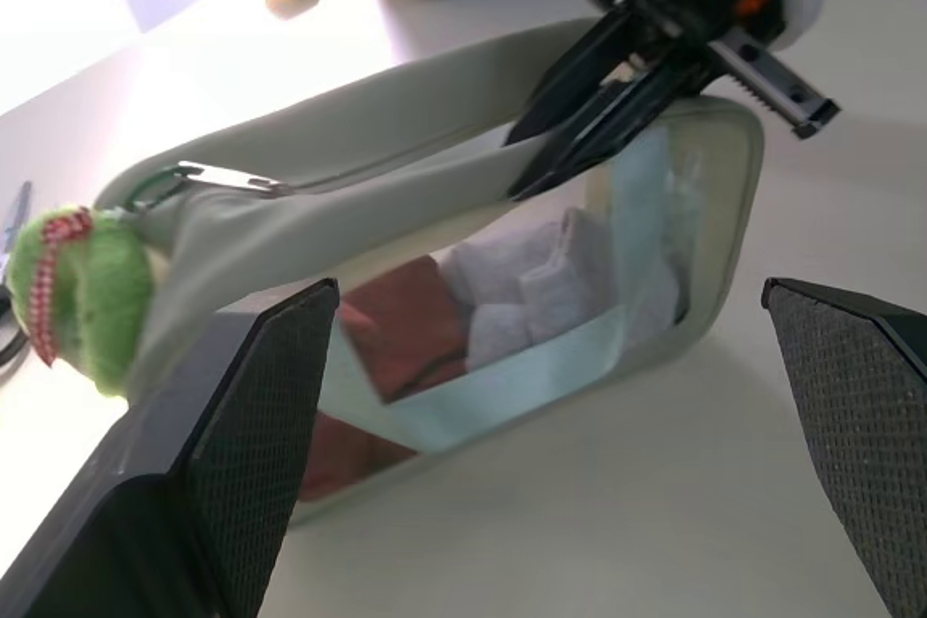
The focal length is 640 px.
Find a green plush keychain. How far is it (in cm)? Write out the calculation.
Pixel: (81, 295)
Edge pixels: (59, 355), (98, 211)
Size in the image = √((98 - 59)² + (355 - 211)²) = 149 px
Actual size ≈ 5.0 cm
Distance = focal length · actual size / size in the image = 640 · 5.0 / 149 = 21.5 cm
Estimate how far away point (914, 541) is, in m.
0.067
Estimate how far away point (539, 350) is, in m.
0.260
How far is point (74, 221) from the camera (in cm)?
20.2
